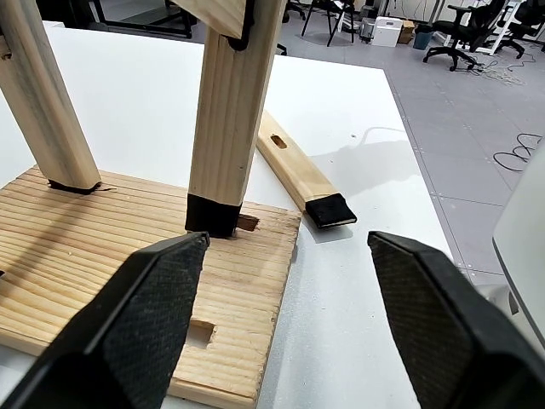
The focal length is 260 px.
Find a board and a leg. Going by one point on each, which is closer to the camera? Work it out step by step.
Board: pixel (65, 242), depth ≈ 17.9 cm
Leg: pixel (232, 98), depth ≈ 15.0 cm
Depths: 15.0 < 17.9
Answer: leg
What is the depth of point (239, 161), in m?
0.167
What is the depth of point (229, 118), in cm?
15.5
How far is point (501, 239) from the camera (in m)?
0.179
